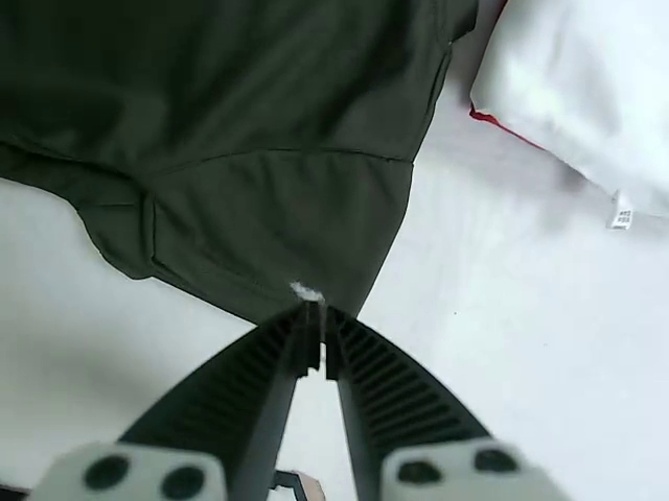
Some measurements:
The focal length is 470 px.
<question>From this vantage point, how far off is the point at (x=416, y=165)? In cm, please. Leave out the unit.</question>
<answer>24.1</answer>
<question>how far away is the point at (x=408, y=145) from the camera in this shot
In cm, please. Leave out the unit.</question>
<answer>23.7</answer>
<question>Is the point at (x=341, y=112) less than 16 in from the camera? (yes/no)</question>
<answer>Yes</answer>
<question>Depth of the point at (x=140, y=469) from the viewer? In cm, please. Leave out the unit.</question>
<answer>7.3</answer>
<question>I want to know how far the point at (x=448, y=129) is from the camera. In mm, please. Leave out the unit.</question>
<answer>238</answer>
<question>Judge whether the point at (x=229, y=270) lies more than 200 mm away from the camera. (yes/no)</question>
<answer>Yes</answer>
